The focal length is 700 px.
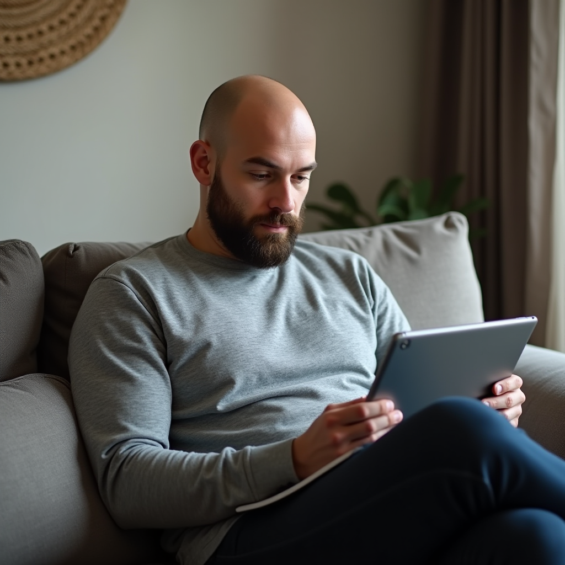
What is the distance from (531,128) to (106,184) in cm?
136

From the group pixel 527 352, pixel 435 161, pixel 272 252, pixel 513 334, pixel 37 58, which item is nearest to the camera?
pixel 513 334

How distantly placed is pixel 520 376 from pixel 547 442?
18 centimetres

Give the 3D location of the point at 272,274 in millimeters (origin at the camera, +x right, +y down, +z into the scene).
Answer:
(-19, -16, 1410)

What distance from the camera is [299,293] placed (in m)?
1.39

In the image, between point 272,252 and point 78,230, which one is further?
point 78,230

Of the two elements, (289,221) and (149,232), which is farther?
(149,232)

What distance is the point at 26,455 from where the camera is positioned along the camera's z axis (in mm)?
1047

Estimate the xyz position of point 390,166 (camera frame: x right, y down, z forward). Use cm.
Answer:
(43, -46, 278)

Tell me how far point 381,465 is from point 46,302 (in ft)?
2.49

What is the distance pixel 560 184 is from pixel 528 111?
26 centimetres

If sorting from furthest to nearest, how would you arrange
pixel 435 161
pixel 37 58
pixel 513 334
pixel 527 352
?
pixel 435 161 > pixel 37 58 > pixel 527 352 > pixel 513 334

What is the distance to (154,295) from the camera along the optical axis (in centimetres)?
122

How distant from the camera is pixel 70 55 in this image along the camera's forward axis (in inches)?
79.2

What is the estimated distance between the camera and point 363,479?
0.92 meters

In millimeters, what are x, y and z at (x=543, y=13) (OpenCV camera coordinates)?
(824, -851, 2219)

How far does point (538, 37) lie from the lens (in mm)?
2229

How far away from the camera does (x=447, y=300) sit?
1.70 m

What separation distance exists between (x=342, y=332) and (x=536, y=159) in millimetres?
1254

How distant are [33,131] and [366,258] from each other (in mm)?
1052

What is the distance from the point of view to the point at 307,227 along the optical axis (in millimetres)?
2684

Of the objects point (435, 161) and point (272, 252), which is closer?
point (272, 252)

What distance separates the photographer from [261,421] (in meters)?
1.19
